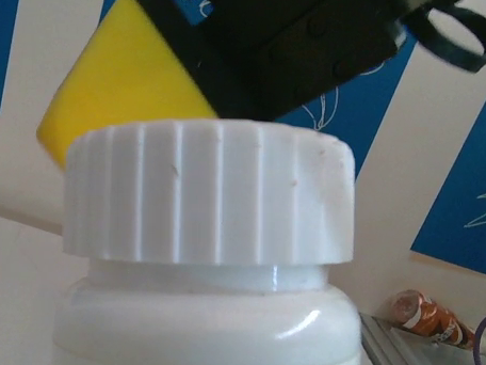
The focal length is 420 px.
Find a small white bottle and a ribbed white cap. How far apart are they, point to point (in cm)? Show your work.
Small white bottle: at (207, 362), depth ≈ 4.7 cm
Ribbed white cap: at (193, 191), depth ≈ 4.7 cm
Difference across the image ≈ 1.9 cm
Depth difference = 4.7 - 4.7 = 0.0 cm
Total distance = sqrt(difference across the image^2 + depth difference^2) = sqrt(1.9^2 + 0.0^2) = 1.9 cm
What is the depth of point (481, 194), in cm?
61.9
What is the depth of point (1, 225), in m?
0.57
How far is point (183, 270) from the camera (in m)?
0.05
